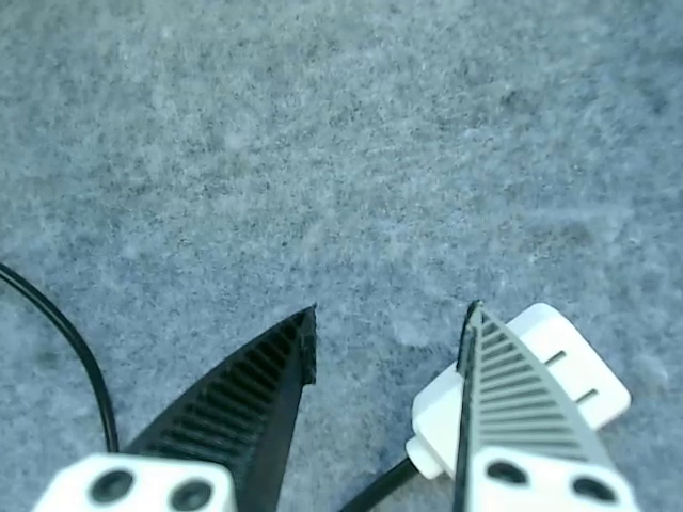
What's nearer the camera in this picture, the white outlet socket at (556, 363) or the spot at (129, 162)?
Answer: The white outlet socket at (556, 363) is nearer.
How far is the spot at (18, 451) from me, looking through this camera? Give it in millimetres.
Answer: It's 162 mm away.
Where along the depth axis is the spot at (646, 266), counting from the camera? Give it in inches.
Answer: I'd estimate 5.3 in.
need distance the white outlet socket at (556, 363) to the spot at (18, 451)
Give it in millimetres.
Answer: That's roughly 172 mm.
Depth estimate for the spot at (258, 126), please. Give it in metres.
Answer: Looks like 0.149 m.
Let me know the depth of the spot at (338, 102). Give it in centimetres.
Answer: Roughly 14.5 cm from the viewpoint.
